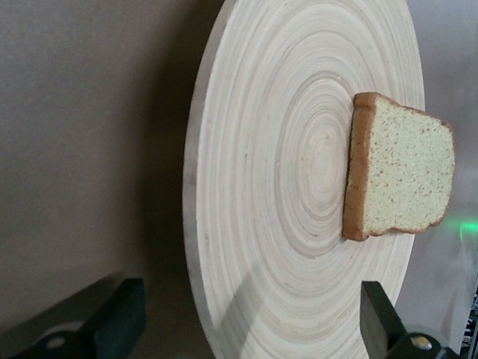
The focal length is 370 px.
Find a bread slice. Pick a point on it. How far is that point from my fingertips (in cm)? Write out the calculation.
Where the fingertips would meet: at (253, 288), depth ≈ 16.4 cm
Bread slice: at (401, 173), depth ≈ 30.7 cm
Ahead = object depth - fingertip depth = 30.7 - 16.4 = 14.3 cm
Right of the fingertips ≈ 11.5 cm
Down from the fingertips ≈ -4.2 cm
Total distance = √(ahead² + right² + down²) = √(14.3² + 11.5² + (-4.2)²) = 18.8 cm
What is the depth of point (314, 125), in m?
0.248
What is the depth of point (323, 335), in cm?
24.8
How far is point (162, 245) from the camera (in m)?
0.168
